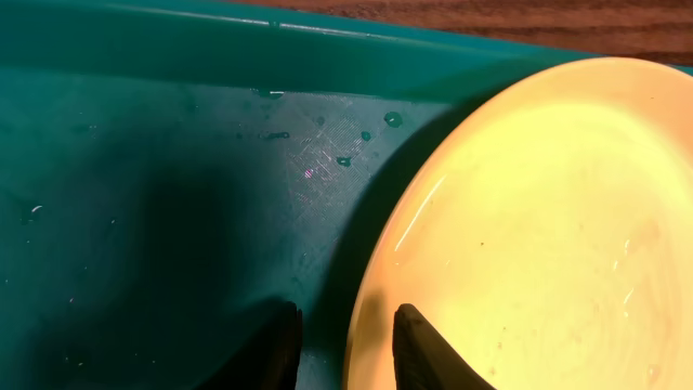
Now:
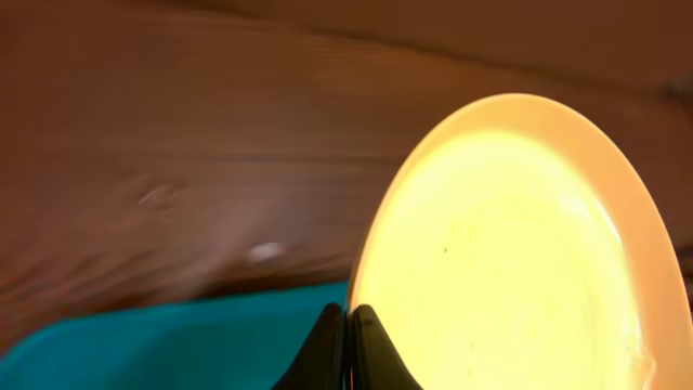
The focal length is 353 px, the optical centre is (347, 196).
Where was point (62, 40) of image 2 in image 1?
out of view
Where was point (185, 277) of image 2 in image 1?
out of view
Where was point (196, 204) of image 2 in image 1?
out of view
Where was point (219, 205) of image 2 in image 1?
out of view
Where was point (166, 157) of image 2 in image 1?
out of view
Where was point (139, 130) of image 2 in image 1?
out of view
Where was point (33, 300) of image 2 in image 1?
out of view
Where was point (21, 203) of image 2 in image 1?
out of view
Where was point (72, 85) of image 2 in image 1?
out of view
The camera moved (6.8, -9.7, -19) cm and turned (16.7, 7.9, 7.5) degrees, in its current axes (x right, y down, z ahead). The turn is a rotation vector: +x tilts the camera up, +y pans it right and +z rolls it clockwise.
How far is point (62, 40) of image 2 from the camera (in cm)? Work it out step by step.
Same point in image 1: out of view, so can't triangulate
Estimated depth ≈ 30.5 cm
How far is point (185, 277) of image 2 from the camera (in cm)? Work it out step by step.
Same point in image 1: out of view, so can't triangulate
Estimated depth ≈ 29.0 cm
